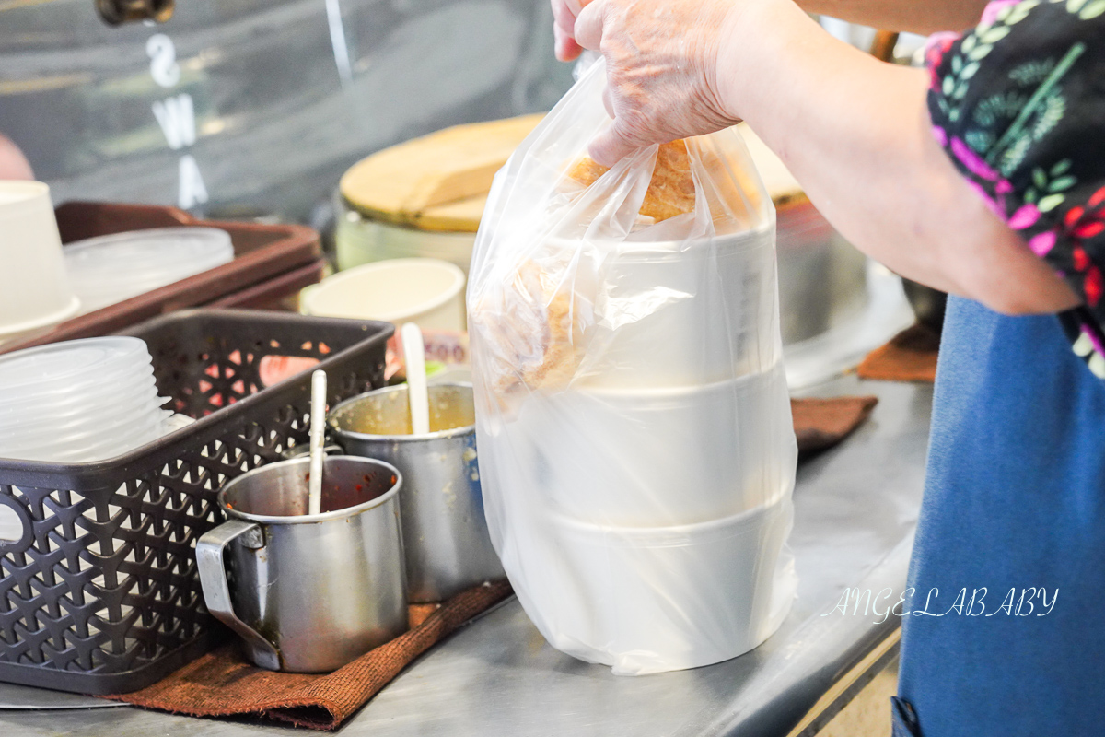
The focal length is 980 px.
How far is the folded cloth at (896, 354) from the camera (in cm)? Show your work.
Endpoints: (857, 367), (936, 367)
Actual size ≈ 11.3 cm
Size in pixels = 936 - 857 = 79 px
Depth = focal length · actual size / size in pixels = 980 · 11.3 / 79 = 140.2 cm
